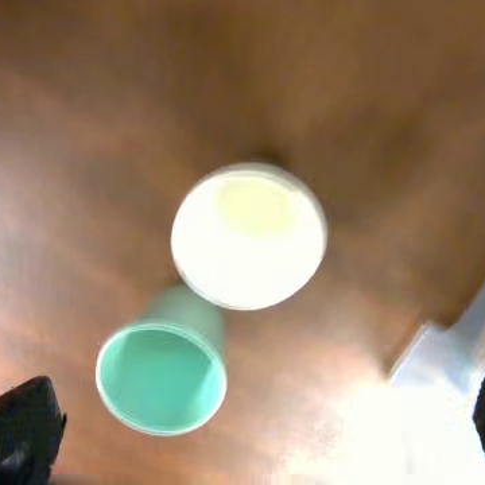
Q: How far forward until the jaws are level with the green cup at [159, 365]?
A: 0.168 m from the fingertips.
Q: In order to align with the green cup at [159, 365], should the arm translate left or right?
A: Should be left.
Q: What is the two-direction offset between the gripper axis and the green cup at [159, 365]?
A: Move 0.080 m left and 0.141 m down.
